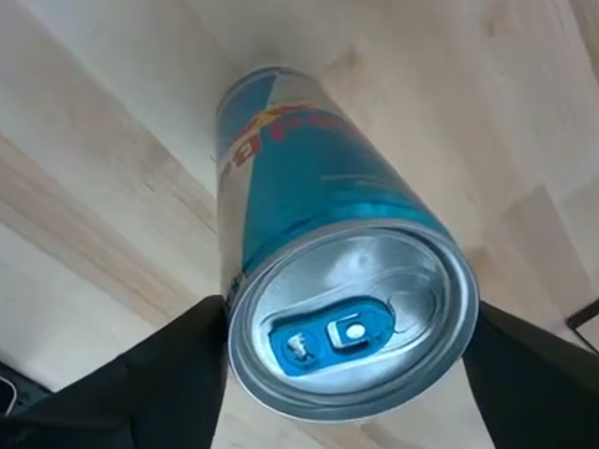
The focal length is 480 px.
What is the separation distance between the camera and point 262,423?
29.6cm

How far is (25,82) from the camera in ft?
0.605

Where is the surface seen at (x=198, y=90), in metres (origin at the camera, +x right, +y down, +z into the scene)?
(-0.042, -0.055, 0.198)

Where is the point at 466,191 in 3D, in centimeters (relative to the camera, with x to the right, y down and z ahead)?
(8.6, -1.7, 24.5)

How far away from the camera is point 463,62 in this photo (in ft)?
0.700

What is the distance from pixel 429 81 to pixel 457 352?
0.148 m

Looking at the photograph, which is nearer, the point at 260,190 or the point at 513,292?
the point at 260,190

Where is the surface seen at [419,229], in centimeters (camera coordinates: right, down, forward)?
(2.3, 0.1, 8.9)

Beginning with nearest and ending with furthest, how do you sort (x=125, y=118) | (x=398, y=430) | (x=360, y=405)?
(x=360, y=405) → (x=125, y=118) → (x=398, y=430)

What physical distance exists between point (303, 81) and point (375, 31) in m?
0.040

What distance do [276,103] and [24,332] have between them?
17.8 cm

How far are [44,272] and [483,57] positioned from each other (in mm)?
224

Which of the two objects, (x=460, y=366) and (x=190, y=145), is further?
(x=460, y=366)

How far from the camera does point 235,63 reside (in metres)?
0.196

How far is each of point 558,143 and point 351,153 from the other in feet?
0.585

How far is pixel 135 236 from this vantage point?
8.75 inches

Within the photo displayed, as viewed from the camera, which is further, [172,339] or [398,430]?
[398,430]

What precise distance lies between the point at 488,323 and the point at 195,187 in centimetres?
15.5

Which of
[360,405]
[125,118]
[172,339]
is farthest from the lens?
[125,118]

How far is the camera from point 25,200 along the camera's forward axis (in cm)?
20.5

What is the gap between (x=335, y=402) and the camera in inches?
4.09

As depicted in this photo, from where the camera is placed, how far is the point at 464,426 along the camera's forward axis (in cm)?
33.8

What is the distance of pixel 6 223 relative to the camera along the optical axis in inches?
8.19
